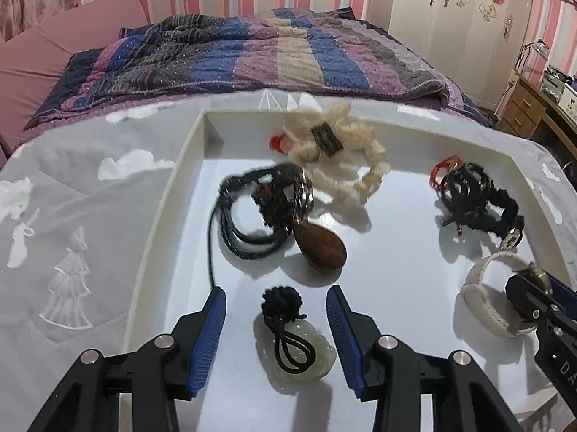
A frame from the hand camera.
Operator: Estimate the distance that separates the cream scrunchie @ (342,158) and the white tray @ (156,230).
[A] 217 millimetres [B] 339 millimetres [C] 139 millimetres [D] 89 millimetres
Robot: [C] 139 millimetres
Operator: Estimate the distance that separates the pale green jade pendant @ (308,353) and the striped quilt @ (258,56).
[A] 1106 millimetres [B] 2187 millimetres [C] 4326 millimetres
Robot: [A] 1106 millimetres
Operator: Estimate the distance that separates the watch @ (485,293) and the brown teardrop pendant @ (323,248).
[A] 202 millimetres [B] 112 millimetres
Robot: [B] 112 millimetres
